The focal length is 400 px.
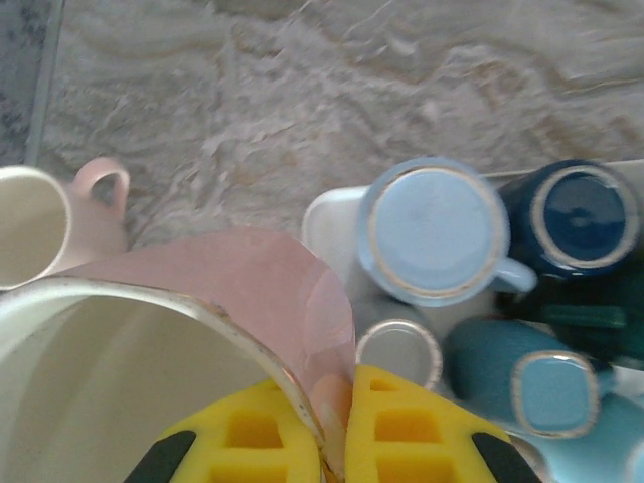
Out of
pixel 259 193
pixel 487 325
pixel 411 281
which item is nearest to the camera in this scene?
pixel 411 281

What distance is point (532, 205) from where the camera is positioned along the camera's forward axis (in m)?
0.27

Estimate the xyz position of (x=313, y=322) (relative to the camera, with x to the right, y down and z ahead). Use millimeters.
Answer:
(-3, 17, 83)

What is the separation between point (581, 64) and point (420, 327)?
31.6 cm

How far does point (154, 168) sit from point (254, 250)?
12.14 inches

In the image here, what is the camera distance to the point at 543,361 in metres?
0.23

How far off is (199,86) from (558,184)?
0.32 metres

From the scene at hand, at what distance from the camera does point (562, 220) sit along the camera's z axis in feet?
0.87

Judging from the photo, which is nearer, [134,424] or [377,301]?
[134,424]

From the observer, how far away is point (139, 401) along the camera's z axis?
0.358ft

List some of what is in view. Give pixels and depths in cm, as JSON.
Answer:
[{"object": "pink mug", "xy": [253, 292], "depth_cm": 7.4}]

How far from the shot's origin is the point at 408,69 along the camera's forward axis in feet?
1.22

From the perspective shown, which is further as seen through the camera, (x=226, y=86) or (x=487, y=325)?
(x=226, y=86)

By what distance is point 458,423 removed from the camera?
0.06 metres

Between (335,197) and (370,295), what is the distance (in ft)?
0.30

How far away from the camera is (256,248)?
101 mm

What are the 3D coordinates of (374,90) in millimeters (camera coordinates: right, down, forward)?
(45, -143, 371)

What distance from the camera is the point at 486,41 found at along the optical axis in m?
0.38
